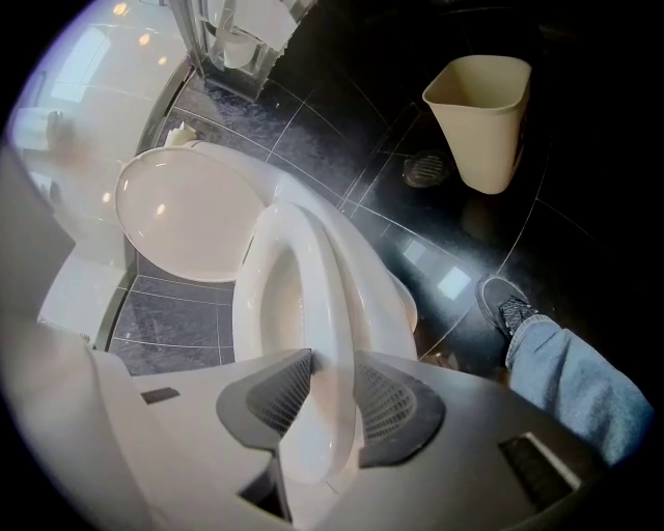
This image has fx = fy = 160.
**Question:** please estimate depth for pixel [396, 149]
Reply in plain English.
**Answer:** The camera is separated from pixel [396, 149] by 590 mm.

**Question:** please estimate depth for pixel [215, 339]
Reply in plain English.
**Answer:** The camera is separated from pixel [215, 339] by 506 mm.

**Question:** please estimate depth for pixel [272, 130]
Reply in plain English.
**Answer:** The camera is separated from pixel [272, 130] by 437 mm.

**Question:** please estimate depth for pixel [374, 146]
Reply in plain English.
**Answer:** The camera is separated from pixel [374, 146] by 653 mm.

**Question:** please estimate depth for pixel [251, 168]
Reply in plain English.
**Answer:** The camera is separated from pixel [251, 168] by 344 mm.

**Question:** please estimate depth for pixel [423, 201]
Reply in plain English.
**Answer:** The camera is separated from pixel [423, 201] by 482 mm.

